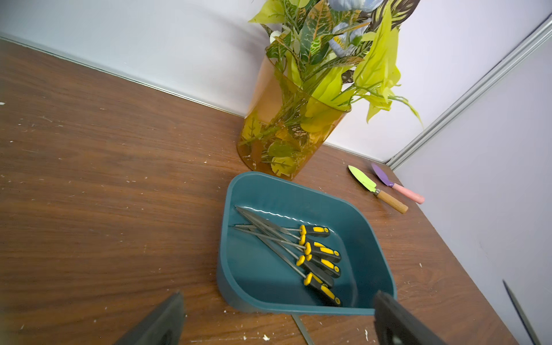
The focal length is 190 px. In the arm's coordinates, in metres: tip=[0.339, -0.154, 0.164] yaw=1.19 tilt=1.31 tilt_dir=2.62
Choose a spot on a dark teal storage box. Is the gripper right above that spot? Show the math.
Dark teal storage box: at (259, 284)
Going straight down, the gripper lands: below the image
Gap right in the image ≈ 0.051 m
Gap up in the image ≈ 0.064 m
Image right, in the arm's axes = (cos(yaw), sin(yaw)) = (cos(1.19), sin(1.19)) = (0.372, 0.928)
Image up, in the arm's axes = (-sin(yaw), cos(yaw)) = (-0.928, 0.372)
Move = gap right · image right + gap up · image up = 0.051 · (0.372, 0.928) + 0.064 · (-0.928, 0.372) = (-0.040, 0.071) m
New position = tip + move = (0.339, -0.154) + (-0.040, 0.071) = (0.299, -0.083) m
Distance to move = √((-0.040)² + 0.071²) = 0.081 m
Lined up (within 0.02 m)? 0.081 ≥ 0.02, so no
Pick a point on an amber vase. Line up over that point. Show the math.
Amber vase: at (290, 122)
Going straight down, the gripper lands: below the image
Gap right in the image ≈ 0.042 m
Gap up in the image ≈ 0.262 m
Image right, in the arm's axes = (cos(yaw), sin(yaw)) = (cos(1.19), sin(1.19)) = (0.372, 0.928)
Image up, in the arm's axes = (-sin(yaw), cos(yaw)) = (-0.928, 0.372)
Move = gap right · image right + gap up · image up = 0.042 · (0.372, 0.928) + 0.262 · (-0.928, 0.372) = (-0.228, 0.136) m
New position = tip + move = (0.339, -0.154) + (-0.228, 0.136) = (0.111, -0.018) m
Distance to move = √((-0.228)² + 0.136²) = 0.265 m
Lined up to begin with (within 0.02 m)? 0.265 ≥ 0.02, so no
